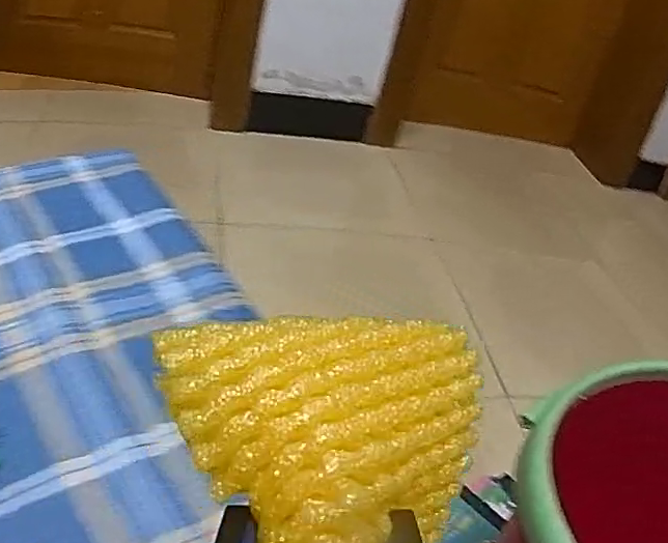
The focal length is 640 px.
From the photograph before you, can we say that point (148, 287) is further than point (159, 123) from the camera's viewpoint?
No

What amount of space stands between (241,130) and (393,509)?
174.5 centimetres

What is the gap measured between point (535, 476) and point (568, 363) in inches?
40.80

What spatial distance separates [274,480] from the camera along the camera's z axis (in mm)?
111

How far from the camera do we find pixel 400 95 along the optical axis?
1827mm

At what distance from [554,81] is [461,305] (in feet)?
3.944

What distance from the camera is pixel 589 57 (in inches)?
81.99

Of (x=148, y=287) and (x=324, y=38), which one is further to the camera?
(x=324, y=38)

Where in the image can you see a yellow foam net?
(326,466)

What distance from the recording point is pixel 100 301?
0.309 meters

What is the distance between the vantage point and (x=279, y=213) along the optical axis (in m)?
1.474

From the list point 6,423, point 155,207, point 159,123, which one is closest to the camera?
point 6,423

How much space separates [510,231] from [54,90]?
1418 mm

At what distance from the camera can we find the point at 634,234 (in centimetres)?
186.5

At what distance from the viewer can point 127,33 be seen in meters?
1.792

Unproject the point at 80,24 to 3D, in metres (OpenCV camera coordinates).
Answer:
(-0.776, -0.795, 1.783)

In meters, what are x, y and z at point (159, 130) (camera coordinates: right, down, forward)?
(-0.477, -0.400, 1.697)

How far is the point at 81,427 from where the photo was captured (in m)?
0.245

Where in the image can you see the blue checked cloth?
(25, 259)
